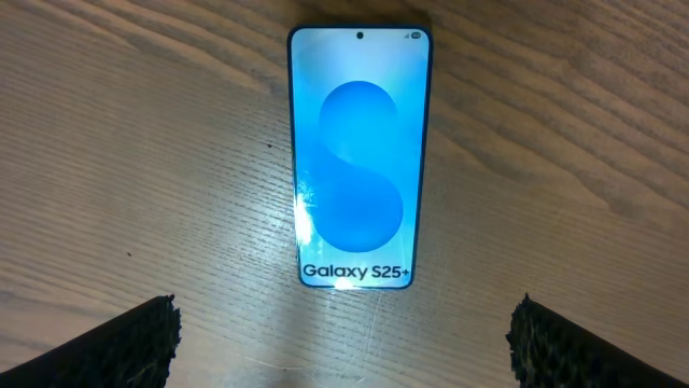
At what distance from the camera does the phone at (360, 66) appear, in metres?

0.184 metres

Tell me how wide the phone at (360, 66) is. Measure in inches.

2.9 inches

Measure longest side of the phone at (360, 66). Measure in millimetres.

156 millimetres

